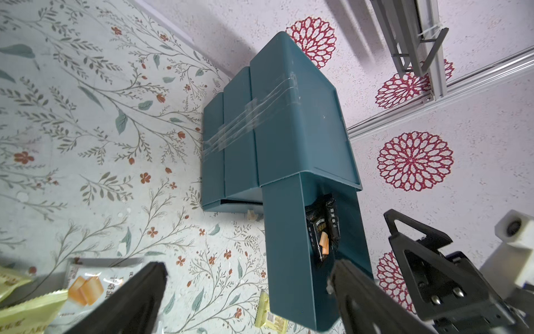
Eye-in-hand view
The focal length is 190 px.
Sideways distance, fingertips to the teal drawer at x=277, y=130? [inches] Roughly 1.2in to the right for the teal drawer at x=277, y=130.
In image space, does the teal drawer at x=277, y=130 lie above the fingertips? Yes.
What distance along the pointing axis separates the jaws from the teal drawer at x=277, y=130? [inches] Something like 6.6in.
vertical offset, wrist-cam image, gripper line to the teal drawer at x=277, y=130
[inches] Offset is 0.7in up.
